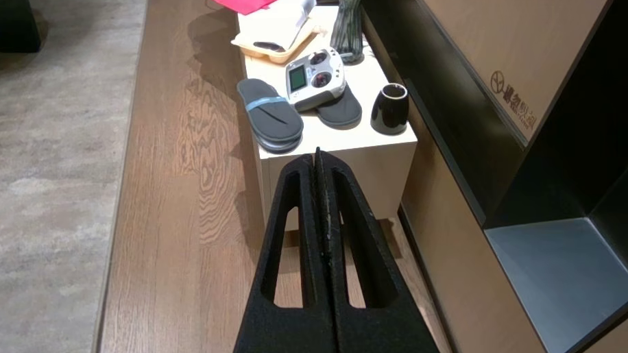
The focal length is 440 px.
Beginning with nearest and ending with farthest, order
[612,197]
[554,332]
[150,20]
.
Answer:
[554,332] < [612,197] < [150,20]

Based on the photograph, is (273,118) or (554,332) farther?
(273,118)

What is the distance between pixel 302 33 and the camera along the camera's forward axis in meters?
1.306

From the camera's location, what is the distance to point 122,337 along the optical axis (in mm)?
1092

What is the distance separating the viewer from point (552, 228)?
912 millimetres

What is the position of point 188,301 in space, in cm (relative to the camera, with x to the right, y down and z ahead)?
(-34.5, 34.1, 117.1)

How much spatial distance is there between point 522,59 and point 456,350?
69.3 centimetres

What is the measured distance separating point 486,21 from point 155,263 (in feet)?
3.393

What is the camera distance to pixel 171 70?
74.31 inches

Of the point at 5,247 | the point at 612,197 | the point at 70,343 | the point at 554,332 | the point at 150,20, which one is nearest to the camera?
the point at 554,332

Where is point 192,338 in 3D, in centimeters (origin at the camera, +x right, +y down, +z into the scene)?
(-31.4, 41.5, 110.1)

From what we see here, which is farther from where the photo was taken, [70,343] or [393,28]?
[393,28]

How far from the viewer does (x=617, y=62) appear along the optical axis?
28.18 inches

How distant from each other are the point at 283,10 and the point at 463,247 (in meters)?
0.860

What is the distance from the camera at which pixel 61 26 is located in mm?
2103

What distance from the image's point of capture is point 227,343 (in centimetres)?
109.3

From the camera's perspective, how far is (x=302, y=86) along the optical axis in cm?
109.8

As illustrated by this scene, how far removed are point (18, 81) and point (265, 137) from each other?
1439mm

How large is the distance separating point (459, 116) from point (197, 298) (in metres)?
0.810

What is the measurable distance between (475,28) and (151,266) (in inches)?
40.35

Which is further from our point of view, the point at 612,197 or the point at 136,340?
the point at 136,340

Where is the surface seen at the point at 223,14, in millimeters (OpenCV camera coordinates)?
(-472, -827, 2226)

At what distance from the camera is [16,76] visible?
1818 millimetres
